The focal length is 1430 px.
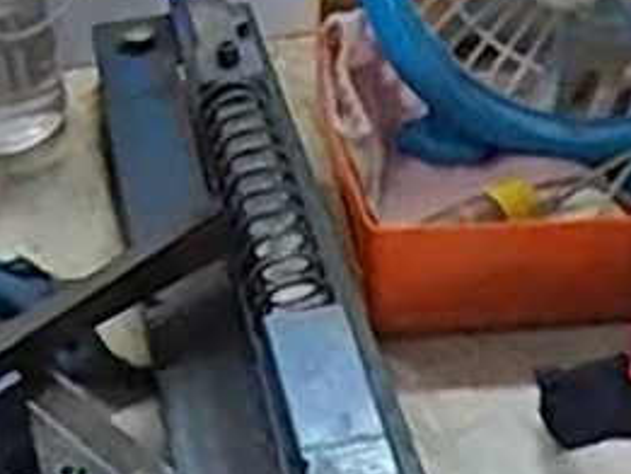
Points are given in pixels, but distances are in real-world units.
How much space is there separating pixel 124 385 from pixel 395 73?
251mm

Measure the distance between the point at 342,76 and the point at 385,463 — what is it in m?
0.385

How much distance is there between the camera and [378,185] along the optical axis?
0.784 m

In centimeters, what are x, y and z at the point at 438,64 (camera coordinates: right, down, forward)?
(6.8, -9.8, 82.5)

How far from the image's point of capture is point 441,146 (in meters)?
0.807

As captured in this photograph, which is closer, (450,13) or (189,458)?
(189,458)

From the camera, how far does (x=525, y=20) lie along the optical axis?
858 mm

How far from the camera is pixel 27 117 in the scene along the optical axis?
87.3cm

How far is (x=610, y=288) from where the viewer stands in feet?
2.280

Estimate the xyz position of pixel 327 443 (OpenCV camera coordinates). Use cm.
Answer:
(0.3, 6.2, 44.2)

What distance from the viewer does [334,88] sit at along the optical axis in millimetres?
791

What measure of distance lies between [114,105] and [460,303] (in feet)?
0.910

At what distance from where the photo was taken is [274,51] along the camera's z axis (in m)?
0.941

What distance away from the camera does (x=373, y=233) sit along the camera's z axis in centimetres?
68.2

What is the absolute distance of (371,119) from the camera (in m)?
0.803

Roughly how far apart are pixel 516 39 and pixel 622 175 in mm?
130

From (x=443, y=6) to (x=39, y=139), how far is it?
25.3 cm

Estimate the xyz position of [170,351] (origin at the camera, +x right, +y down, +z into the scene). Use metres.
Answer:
(-0.067, 0.053, 0.663)

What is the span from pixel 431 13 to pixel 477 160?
10.0 centimetres
